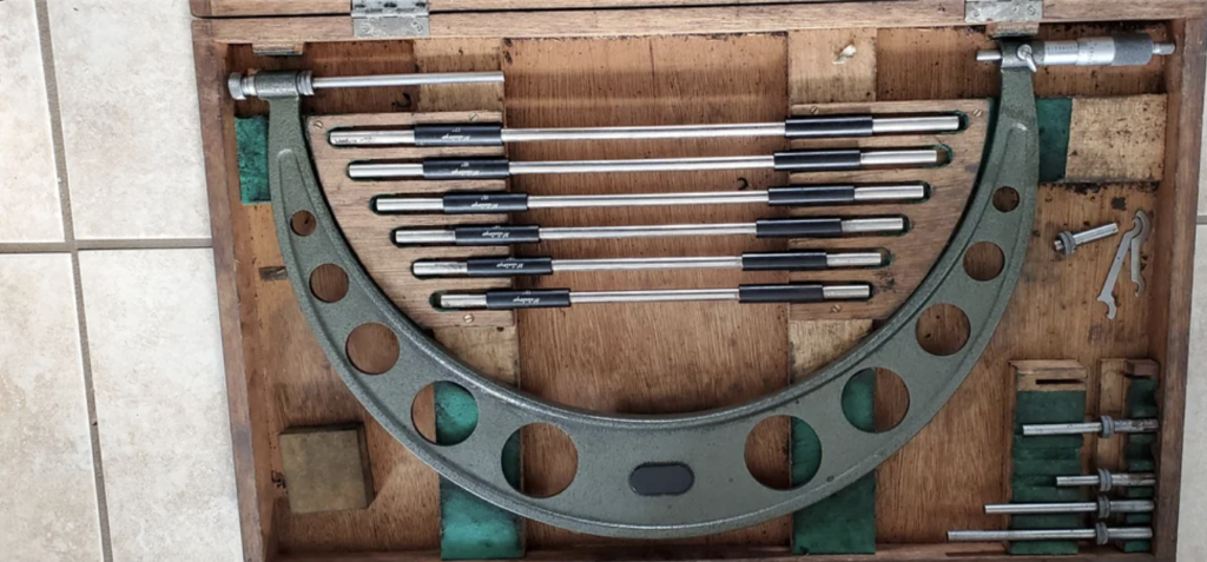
> how long the metal pin at [647, 134] is? (Unit: inches) No need to be exact.
16 inches
> Is the black knurled grip at [818, 160] small enough across to fit a 0.9 inches opening? Reply YES or NO.
YES
> What would the micrometer barrel measure tip to tip? (Unit: inches) No need to be exact.
5 inches
> Size comparison between the small metal spanner at [1118, 263] and the black knurled grip at [818, 160], please. Which is bigger?
The small metal spanner
> the micrometer barrel broader than 2 inches
Reply YES or NO.
NO
